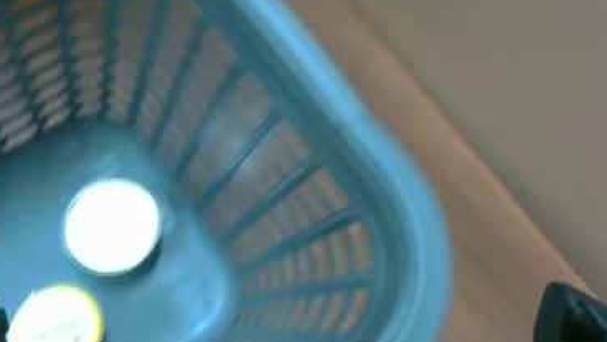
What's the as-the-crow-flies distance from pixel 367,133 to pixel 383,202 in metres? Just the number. 0.035
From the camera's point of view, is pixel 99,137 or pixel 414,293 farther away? pixel 99,137
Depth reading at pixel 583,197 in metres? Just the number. 0.604
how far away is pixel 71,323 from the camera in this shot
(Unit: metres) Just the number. 0.362
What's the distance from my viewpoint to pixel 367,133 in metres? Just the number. 0.269
